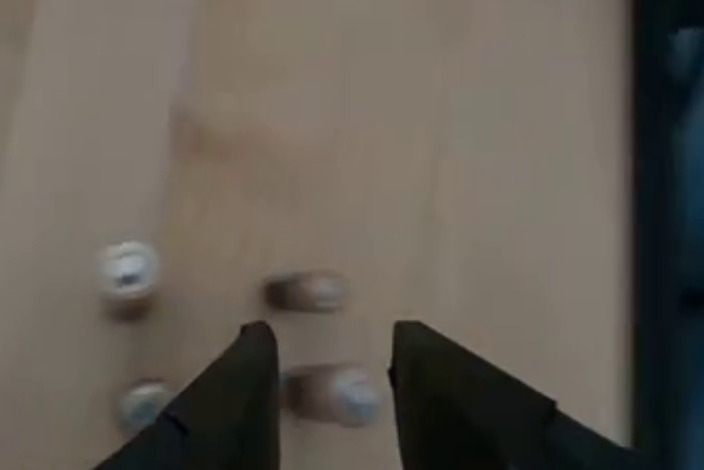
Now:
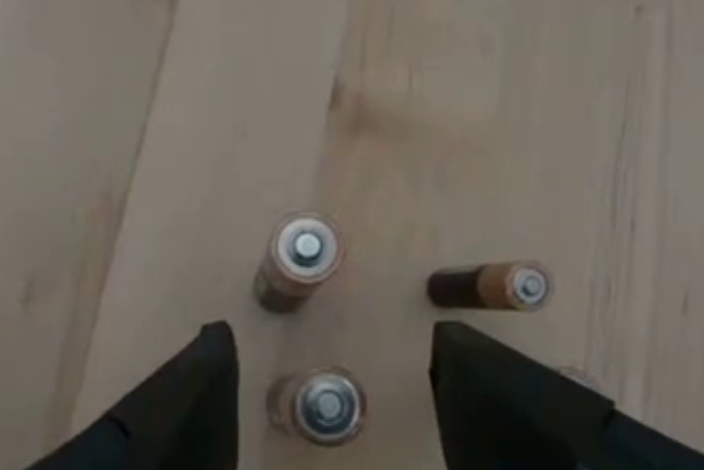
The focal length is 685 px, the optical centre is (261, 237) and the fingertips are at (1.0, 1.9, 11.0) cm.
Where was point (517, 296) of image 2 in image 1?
[320, 300]
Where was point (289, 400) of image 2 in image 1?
[115, 406]
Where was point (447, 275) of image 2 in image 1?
[276, 282]
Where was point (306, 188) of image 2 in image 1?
[151, 203]
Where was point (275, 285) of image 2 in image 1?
[110, 300]
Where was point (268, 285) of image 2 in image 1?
[106, 300]
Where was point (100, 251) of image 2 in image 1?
out of view
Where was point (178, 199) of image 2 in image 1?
[30, 221]
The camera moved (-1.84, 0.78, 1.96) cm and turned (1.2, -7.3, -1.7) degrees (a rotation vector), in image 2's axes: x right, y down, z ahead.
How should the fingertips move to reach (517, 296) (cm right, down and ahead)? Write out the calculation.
In image 1: (320, 300)
Lens distortion: small
With the camera's turn undone = (320, 300) rotated by (-1.2, 7.3, 1.7) degrees = (407, 319)
Shift in x = 407 - 517 = -110 px
Pixels from centre = 407 - 261 = 146 px
Depth = (focal length · move right - pixels from centre · move ahead) / shift = (685 · (-1.84) - 146 · 1.96) / (-110) = (-1260.4 - 286.16) / (-110) = -1546.56 / (-110) = 14.1 cm
Right of the camera = (x - centre x) · depth / focal length = (517 - 261) · 14.1 / 685 = 5.3 cm
Down from the camera = (y - centre y) · depth / focal length = (296 - 237) · 14.1 / 685 = 1.2 cm
Offset = (right, down, depth) - fingertips = (5.3, 1.2, 14.1) - (1.0, 1.9, 11.0) = (4.3, -0.7, 3.1) cm
Between the fingers? no
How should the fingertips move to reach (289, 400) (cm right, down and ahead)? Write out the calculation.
In image 1: (115, 406)
Lens distortion: small
With the camera's turn undone = (115, 406) rotated by (-1.2, 7.3, 1.7) degrees = (199, 415)
Shift in x = 199 - 289 = -90 px
Pixels from centre = 199 - 261 = -62 px
Depth = (focal length · move right - pixels from centre · move ahead) / shift = (685 · (-1.84) - (-62) · 1.96) / (-90) = (-1260.4 - (-121.52)) / (-90) = -1138.88 / (-90) = 12.7 cm
Right of the camera = (x - centre x) · depth / focal length = (289 - 261) · 12.7 / 685 = 0.5 cm
Down from the camera = (y - centre y) · depth / focal length = (400 - 237) · 12.7 / 685 = 3.0 cm
Offset = (right, down, depth) - fingertips = (0.5, 3.0, 12.7) - (1.0, 1.9, 11.0) = (-0.5, 1.1, 1.7) cm
Between the fingers? maybe
